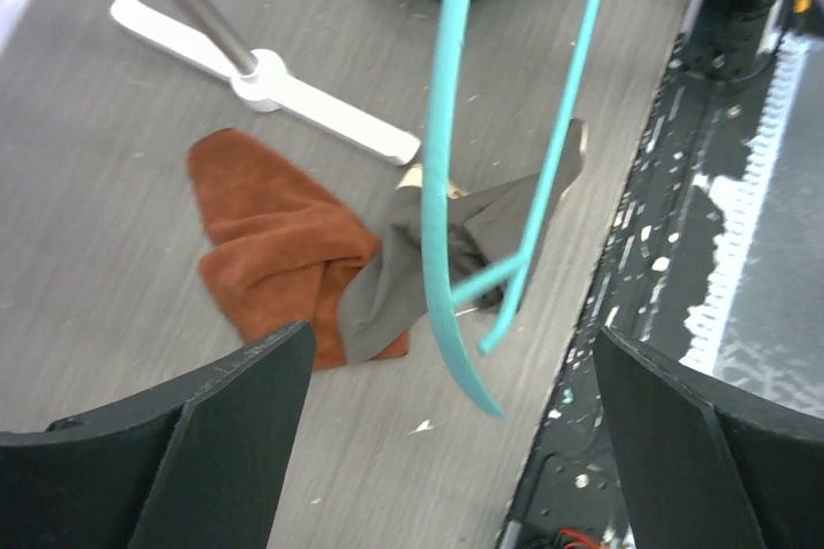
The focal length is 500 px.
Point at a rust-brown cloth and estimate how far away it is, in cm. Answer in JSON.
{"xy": [295, 245], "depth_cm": 43.9}
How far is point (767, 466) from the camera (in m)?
0.066
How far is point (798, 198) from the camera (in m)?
0.485
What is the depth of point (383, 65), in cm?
53.2
